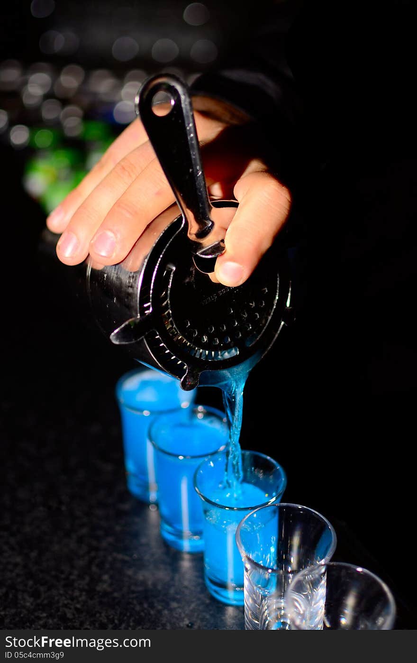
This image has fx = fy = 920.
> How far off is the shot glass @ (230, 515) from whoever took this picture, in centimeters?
~41.4 centimeters
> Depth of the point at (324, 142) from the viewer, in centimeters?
~56.9 centimeters
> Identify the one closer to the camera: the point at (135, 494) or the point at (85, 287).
the point at (85, 287)
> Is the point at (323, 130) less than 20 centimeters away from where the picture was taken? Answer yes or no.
no
